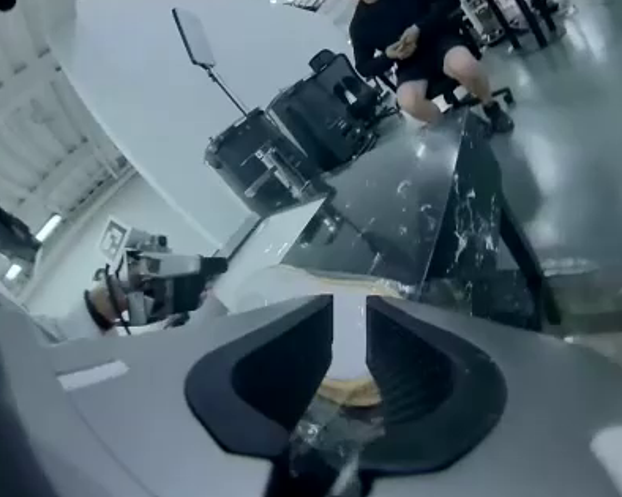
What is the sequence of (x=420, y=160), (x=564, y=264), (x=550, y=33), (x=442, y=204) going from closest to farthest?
(x=442, y=204), (x=420, y=160), (x=564, y=264), (x=550, y=33)

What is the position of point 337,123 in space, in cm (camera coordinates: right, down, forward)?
(23.2, -119.4, 207.9)

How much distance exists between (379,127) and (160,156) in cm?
232.2

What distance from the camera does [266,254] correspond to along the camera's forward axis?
1.859 feet

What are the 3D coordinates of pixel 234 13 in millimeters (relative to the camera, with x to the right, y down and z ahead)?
(-1134, -2870, 2083)

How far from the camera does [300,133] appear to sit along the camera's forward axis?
2.031 meters

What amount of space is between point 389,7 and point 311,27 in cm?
311.6

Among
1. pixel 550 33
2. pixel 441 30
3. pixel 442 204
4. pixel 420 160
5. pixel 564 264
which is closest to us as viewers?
pixel 442 204

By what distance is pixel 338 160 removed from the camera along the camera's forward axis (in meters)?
2.102

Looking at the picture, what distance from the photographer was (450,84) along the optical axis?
0.857 m

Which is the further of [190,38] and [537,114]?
[190,38]

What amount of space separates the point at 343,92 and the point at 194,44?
164.7cm

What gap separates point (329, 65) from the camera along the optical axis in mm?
1972

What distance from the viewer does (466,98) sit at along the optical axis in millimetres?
1103

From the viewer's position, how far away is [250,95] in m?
2.016

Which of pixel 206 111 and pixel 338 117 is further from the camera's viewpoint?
pixel 338 117

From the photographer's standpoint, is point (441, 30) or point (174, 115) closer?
point (441, 30)

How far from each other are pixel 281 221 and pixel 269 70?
2451 mm

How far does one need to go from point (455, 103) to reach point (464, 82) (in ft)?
1.150

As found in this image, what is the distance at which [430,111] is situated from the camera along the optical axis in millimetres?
954

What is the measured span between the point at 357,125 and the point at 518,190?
1.892 meters

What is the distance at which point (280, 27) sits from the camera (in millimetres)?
2419

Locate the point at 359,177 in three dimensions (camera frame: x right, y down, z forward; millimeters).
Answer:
(93, -137, 445)
